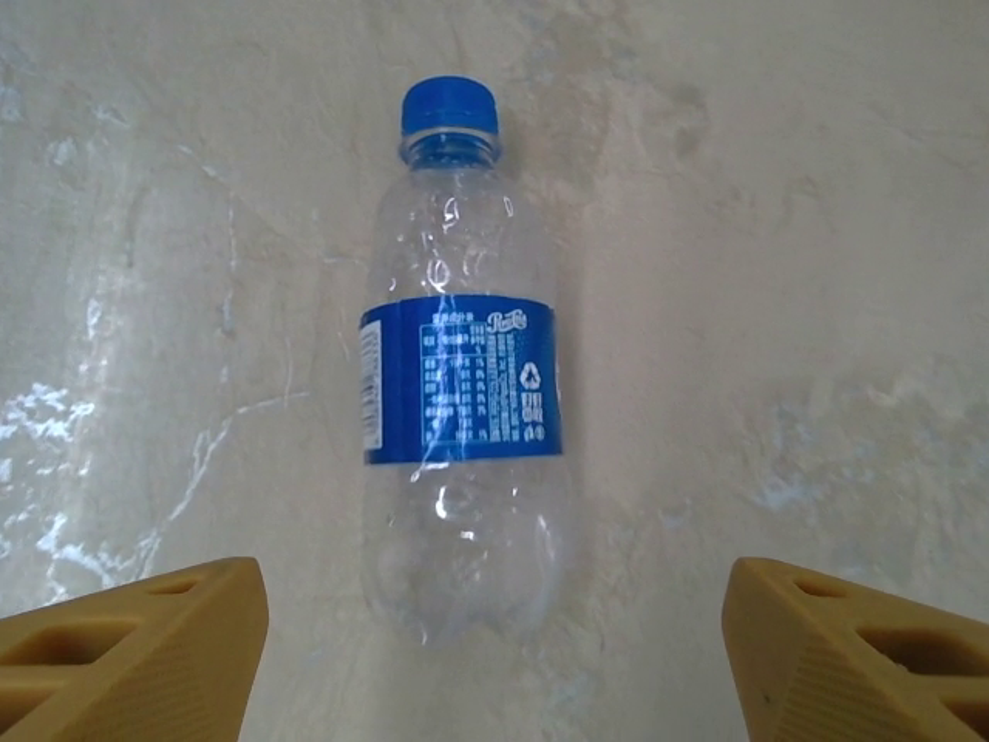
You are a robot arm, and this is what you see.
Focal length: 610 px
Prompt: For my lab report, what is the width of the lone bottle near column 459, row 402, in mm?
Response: 52

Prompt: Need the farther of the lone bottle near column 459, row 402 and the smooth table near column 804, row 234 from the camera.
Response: smooth table

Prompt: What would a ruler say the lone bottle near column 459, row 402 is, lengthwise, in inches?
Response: 6.0

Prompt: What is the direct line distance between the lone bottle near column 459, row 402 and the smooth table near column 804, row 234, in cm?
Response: 17.6

